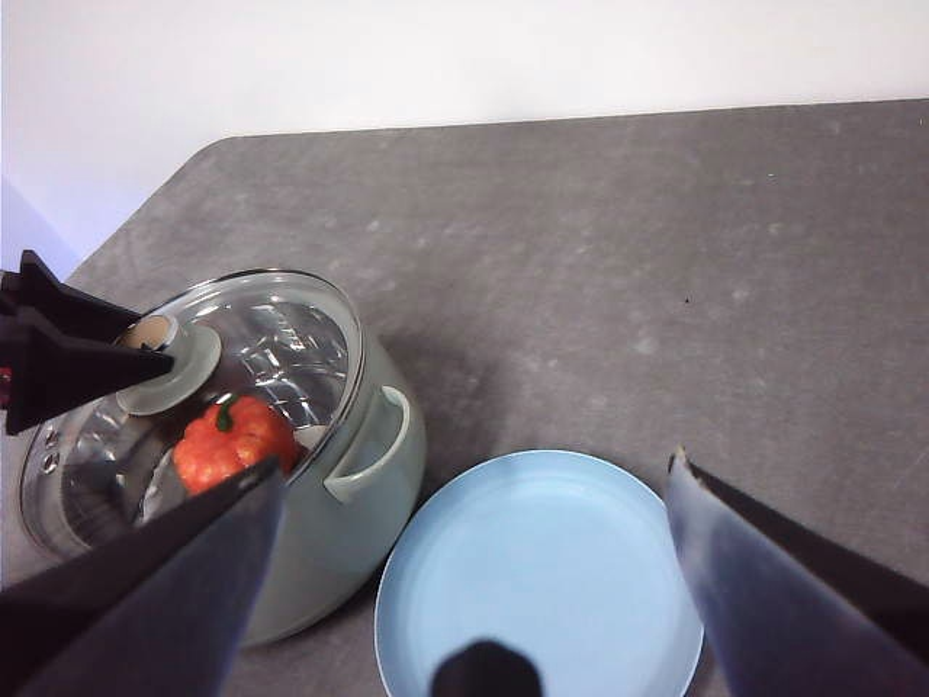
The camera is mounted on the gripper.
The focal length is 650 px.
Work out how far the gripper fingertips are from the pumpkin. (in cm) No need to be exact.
35 cm.
